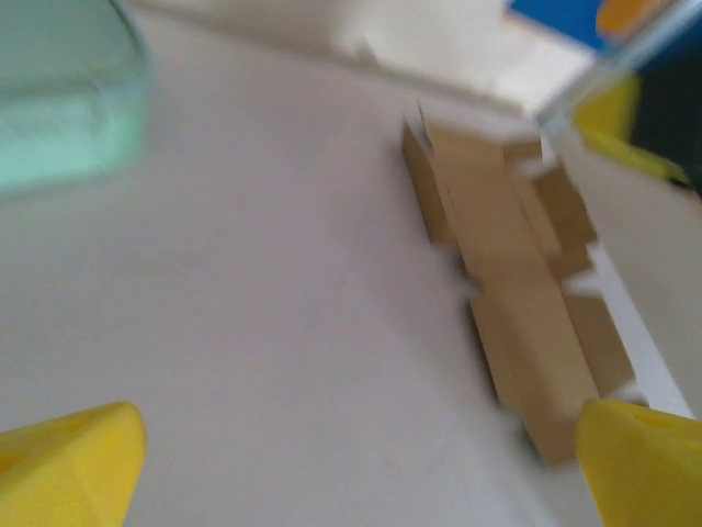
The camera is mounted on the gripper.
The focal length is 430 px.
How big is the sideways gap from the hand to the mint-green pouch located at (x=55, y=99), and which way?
My estimate is 18.5 centimetres left.
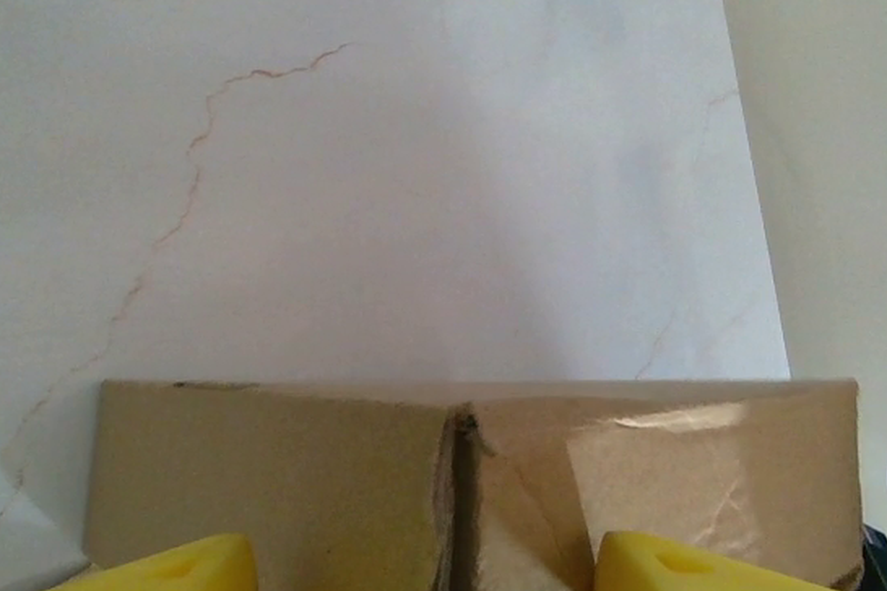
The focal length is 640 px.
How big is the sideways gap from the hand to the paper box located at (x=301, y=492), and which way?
My estimate is 2.0 centimetres left.
